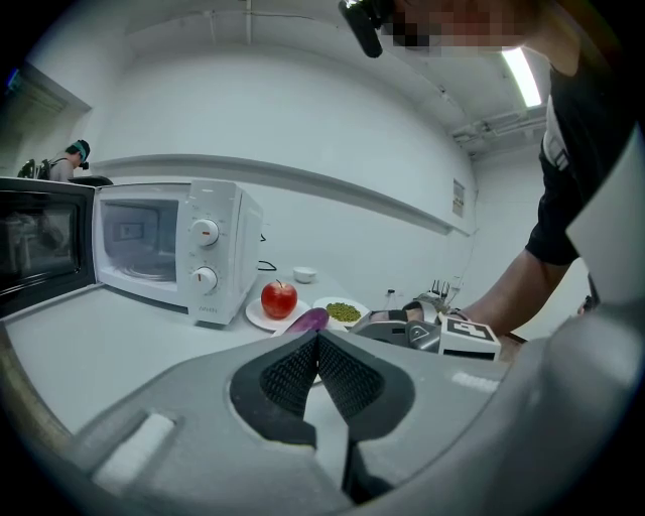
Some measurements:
Question: How far into the scene is the spot at [239, 169], counting from the camera?
Answer: 115.7 centimetres

Question: how far away is the spot at [239, 169] from the spot at [453, 283]
Answer: 344.6 centimetres

Question: Give me the direct distance from the spot at [377, 264] to the spot at [368, 197].
Answer: 77.4 centimetres

Question: What's the distance from my viewpoint to the spot at [199, 298]?
Answer: 21.5 centimetres

